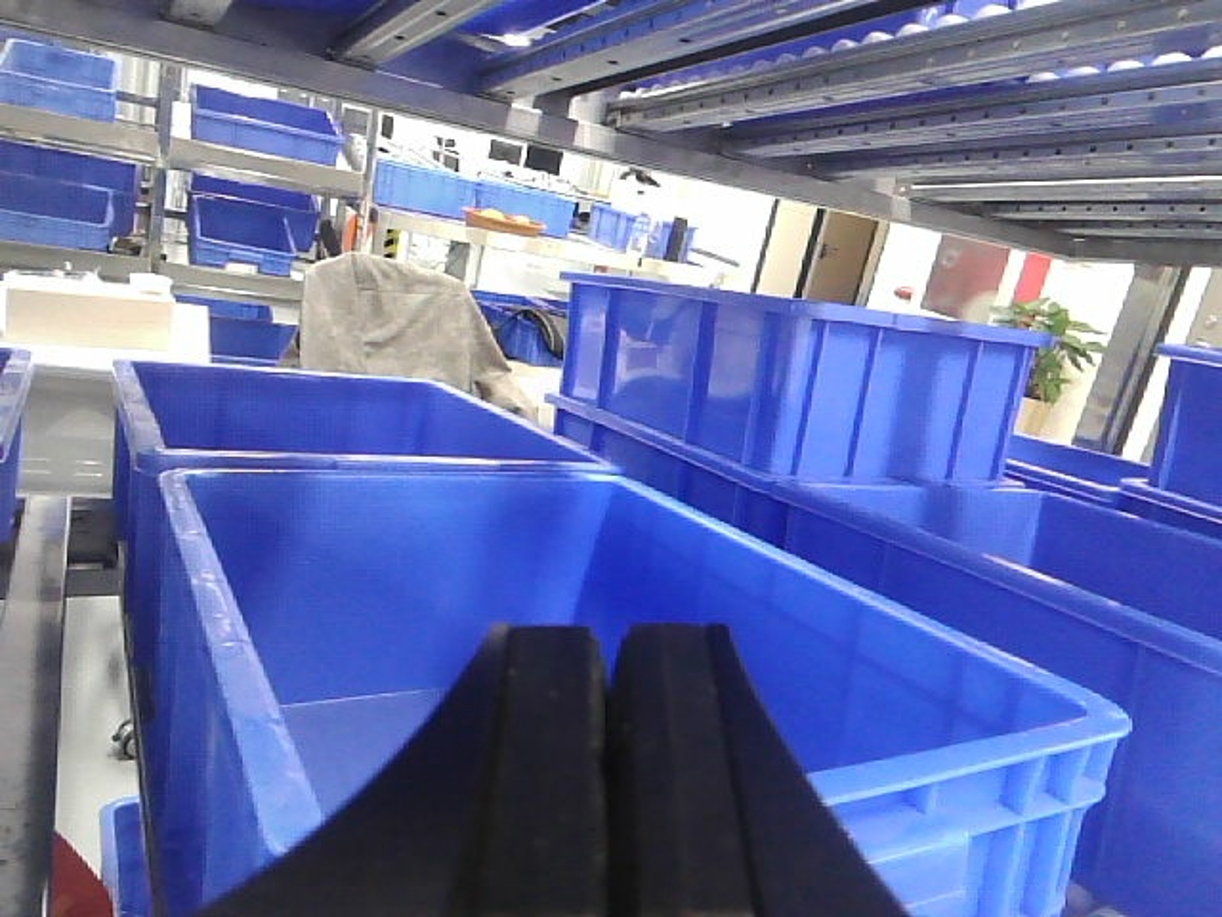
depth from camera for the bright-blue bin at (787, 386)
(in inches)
around 32.8 inches
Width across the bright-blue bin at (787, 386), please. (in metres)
around 0.155 metres
